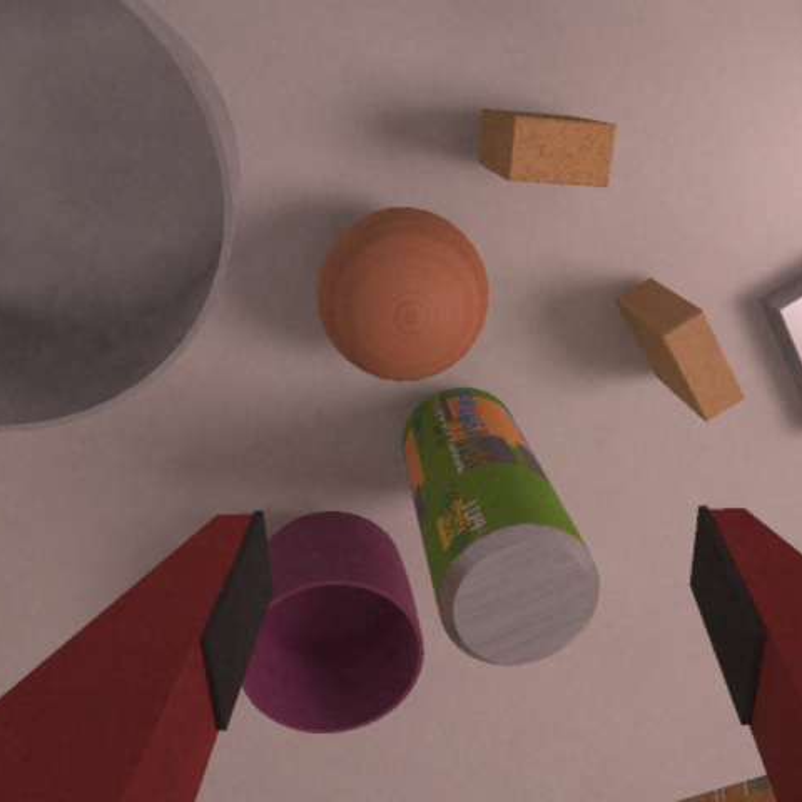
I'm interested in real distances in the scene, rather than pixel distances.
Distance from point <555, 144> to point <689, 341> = 9.4cm
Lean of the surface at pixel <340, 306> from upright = 41°
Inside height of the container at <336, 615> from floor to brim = 5.8cm
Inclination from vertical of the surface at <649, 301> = 0°
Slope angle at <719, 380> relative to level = 0°
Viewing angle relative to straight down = 22°
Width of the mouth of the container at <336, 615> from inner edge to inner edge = 7.2cm
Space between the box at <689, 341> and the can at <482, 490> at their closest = 6.6cm
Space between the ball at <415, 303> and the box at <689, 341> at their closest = 6.5cm
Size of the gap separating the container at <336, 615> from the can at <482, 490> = 2.7cm
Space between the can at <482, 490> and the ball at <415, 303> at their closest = 2.1cm
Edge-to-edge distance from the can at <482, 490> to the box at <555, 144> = 9.6cm
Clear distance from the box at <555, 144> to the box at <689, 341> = 6.2cm
